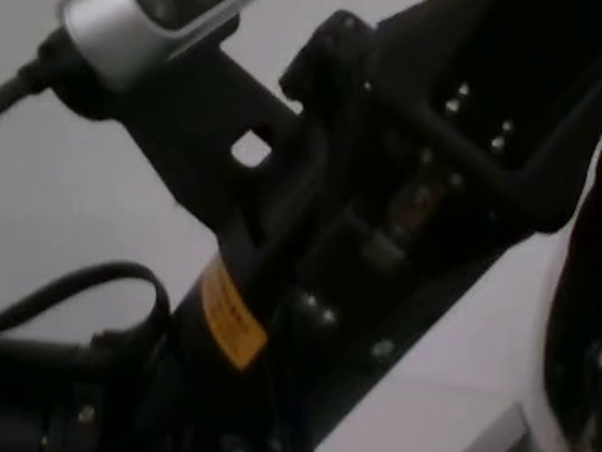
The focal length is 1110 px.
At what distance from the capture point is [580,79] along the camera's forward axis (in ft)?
0.696

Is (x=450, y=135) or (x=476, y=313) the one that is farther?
(x=476, y=313)

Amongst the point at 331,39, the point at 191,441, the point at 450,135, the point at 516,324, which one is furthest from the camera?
the point at 516,324

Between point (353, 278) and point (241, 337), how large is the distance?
0.041 m

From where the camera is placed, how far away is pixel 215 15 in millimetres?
273

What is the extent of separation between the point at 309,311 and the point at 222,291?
0.029 m

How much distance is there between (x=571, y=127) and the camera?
21.5 centimetres

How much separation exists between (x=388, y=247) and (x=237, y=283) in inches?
1.84

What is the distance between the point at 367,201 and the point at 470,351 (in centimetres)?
79.3

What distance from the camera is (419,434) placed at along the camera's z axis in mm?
970

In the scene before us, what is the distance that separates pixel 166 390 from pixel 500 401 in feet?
2.316

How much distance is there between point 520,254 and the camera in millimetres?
919

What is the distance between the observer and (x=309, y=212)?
0.842ft

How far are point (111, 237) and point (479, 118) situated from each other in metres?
0.925

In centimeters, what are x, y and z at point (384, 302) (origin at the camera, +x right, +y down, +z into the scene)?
(1.9, 1.8, 25.7)

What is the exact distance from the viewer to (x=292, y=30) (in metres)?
0.922

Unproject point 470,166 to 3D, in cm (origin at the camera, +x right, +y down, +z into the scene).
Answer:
(3.3, -1.2, 21.7)

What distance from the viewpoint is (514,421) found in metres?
0.934

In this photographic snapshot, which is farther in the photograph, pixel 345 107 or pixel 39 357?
pixel 39 357

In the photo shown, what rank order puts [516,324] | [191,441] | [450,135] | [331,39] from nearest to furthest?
[450,135] < [331,39] < [191,441] < [516,324]

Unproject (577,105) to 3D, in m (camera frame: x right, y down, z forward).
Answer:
(0.054, -0.023, 0.214)

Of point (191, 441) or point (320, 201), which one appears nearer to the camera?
point (320, 201)

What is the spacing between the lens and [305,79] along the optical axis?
0.261m
